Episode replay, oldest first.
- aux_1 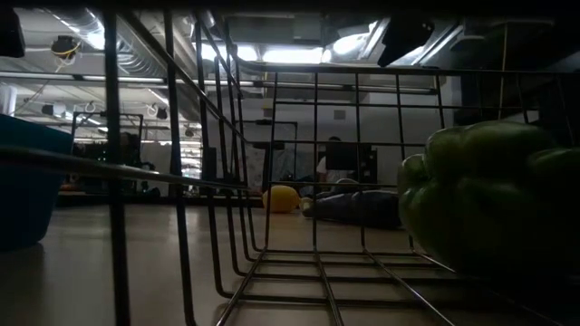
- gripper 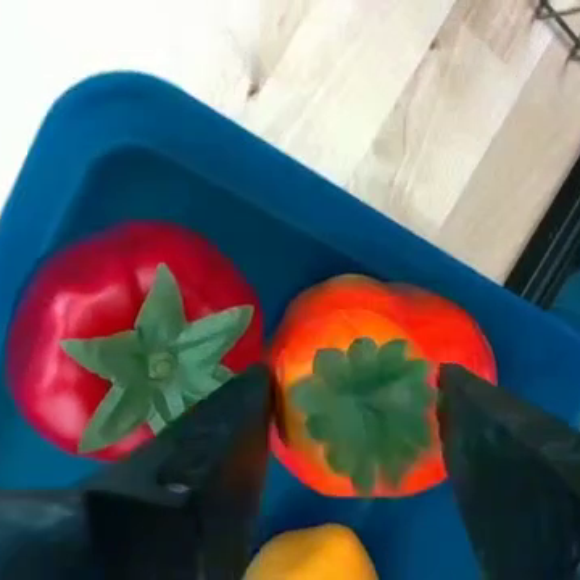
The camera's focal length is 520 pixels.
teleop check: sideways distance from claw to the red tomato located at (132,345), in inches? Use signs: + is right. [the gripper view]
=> -1.8
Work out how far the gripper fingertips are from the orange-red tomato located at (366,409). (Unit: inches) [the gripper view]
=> 0.6
